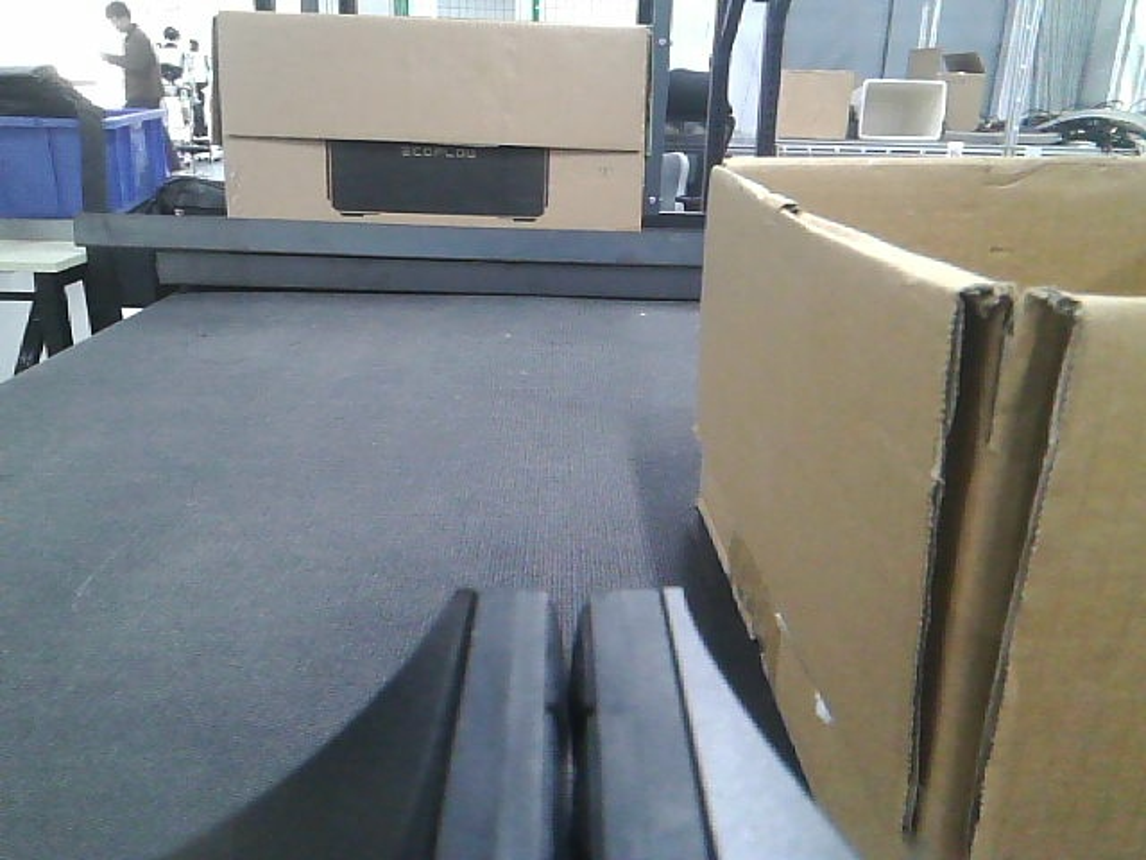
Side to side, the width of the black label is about 8 centimeters.
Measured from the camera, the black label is 100 centimeters away.
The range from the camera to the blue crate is 150 centimeters.
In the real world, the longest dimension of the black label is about 25 centimeters.
